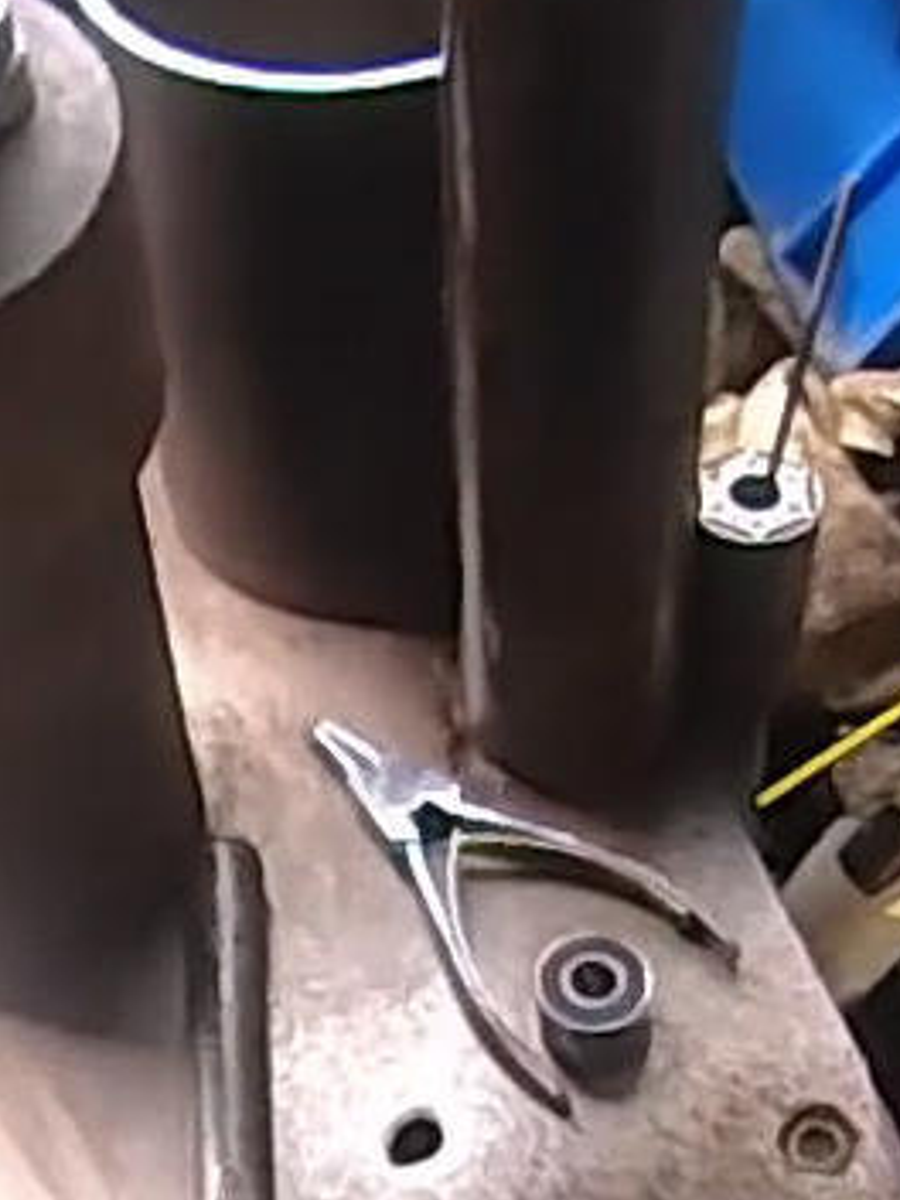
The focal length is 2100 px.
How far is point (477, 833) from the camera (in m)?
0.57
